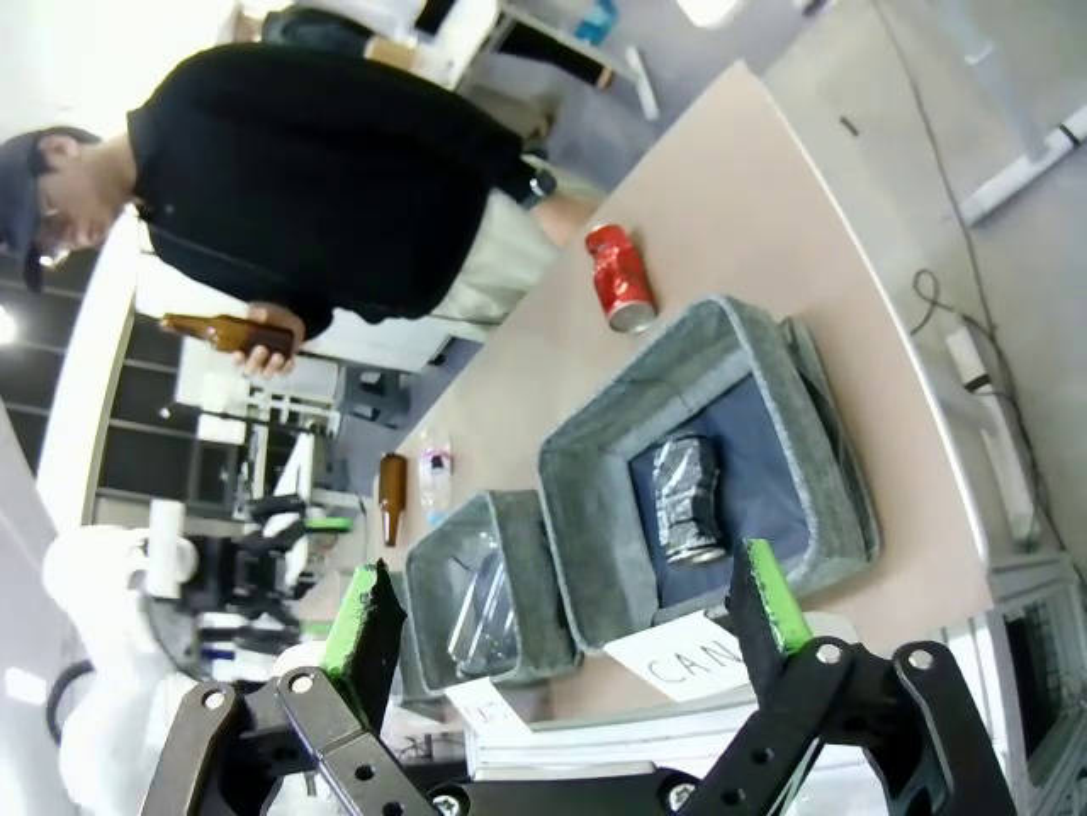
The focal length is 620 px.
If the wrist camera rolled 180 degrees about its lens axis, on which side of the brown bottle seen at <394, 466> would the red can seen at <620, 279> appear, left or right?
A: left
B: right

A

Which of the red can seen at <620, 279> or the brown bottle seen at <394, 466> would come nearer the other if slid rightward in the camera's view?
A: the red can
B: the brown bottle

B

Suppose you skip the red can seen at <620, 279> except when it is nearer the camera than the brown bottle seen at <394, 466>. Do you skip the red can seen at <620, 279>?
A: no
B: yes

A

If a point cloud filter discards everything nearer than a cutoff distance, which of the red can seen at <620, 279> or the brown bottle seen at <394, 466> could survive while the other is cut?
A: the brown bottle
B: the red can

A

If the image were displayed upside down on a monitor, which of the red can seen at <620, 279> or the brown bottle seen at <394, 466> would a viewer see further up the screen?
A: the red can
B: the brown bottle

B

